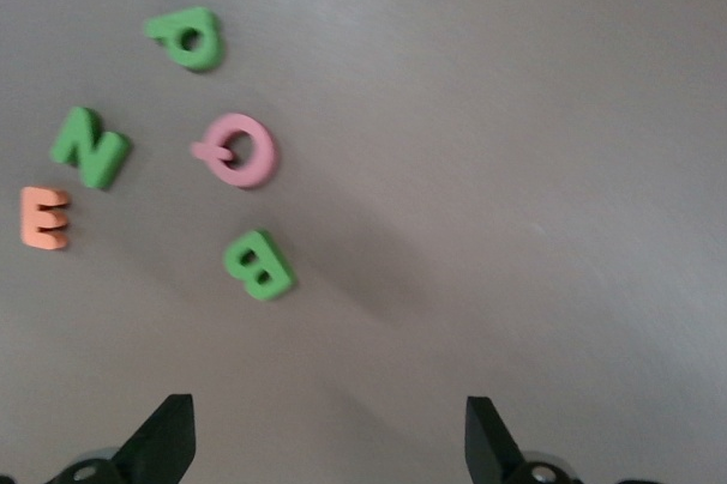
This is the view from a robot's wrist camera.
In a left-right mirrored copy of the photo, which side of the orange letter at (38, 221) is the small green foam letter at (254, 260) on, left or right?

Left.

Dragging the orange letter at (38, 221) to the left in the image: toward the centre or away from the centre?

Away from the centre.

